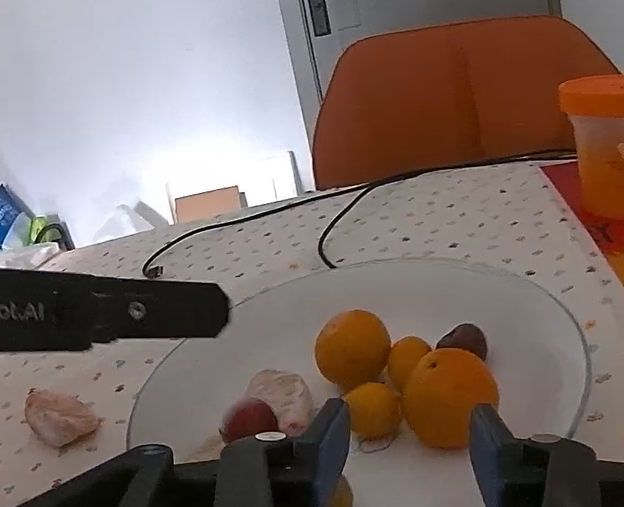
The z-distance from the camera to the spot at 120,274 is 53.6 cm.
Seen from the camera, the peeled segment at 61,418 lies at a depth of 29.1 cm.
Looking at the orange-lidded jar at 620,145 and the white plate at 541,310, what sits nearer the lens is the white plate.
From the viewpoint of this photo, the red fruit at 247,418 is 22.4 cm away.
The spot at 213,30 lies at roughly 169.0 cm from the camera.
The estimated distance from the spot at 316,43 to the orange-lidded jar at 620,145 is 144.2 cm.
